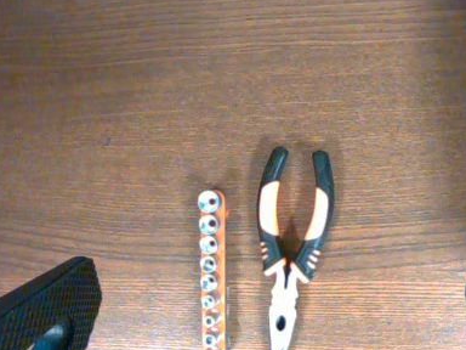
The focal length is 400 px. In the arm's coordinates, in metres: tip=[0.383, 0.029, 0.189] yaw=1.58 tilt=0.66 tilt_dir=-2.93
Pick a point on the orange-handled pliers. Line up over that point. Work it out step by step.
Orange-handled pliers: at (297, 271)
Where the gripper would land: (324, 234)
Gap right in the image: about -0.018 m
Gap up in the image: about -0.025 m
Image right, in the arm's axes = (cos(yaw), sin(yaw)) = (cos(1.58), sin(1.58)) = (-0.009, 1.000)
Image up, in the arm's axes = (-sin(yaw), cos(yaw)) = (-1.000, -0.009)
Move = gap right * image right + gap up * image up = -0.018 * (-0.009, 1.000) + (-0.025) * (-1.000, -0.009) = (0.025, -0.018) m
Goal = tip + move = (0.383, 0.029) + (0.025, -0.018) = (0.408, 0.011) m
Distance to move = sqrt(0.025^2 + (-0.018)^2) = 0.031 m
Lined up before the move (within 0.02 m)? 0.031 >= 0.02, so no
